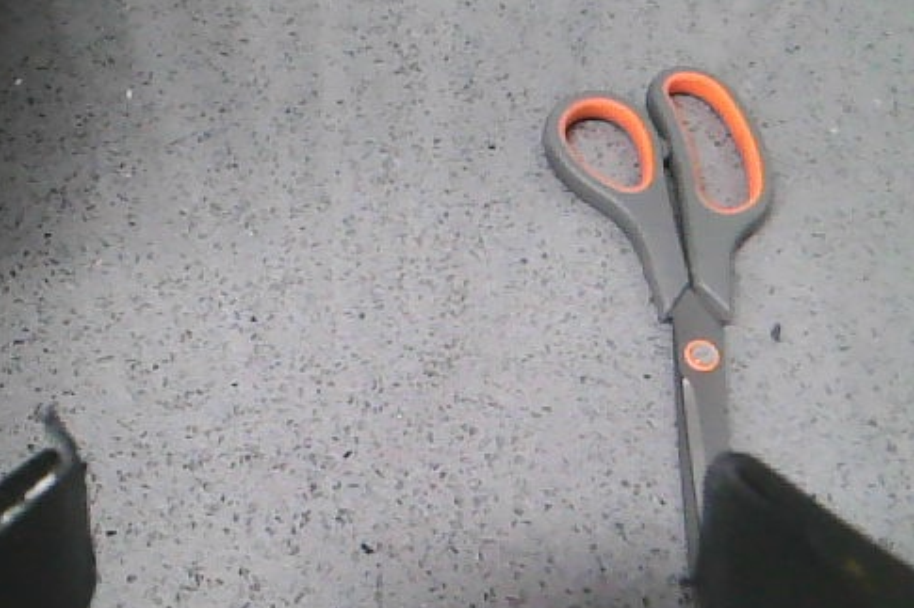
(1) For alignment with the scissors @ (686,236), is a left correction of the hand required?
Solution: Nope
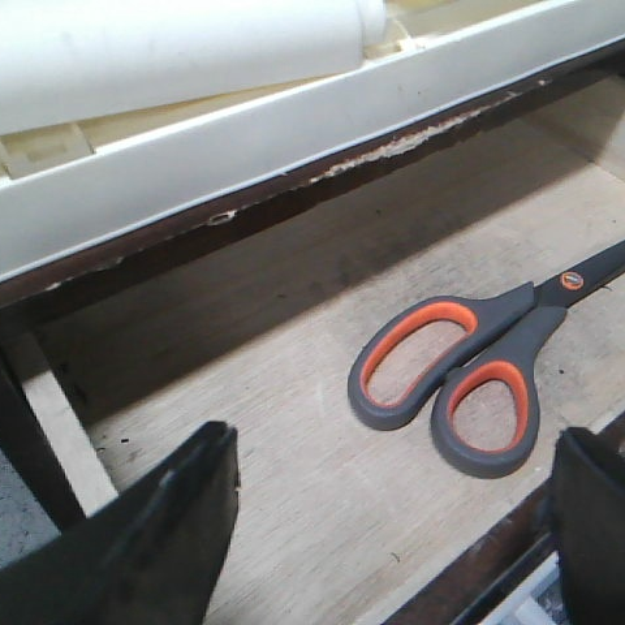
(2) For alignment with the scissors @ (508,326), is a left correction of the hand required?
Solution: Nope
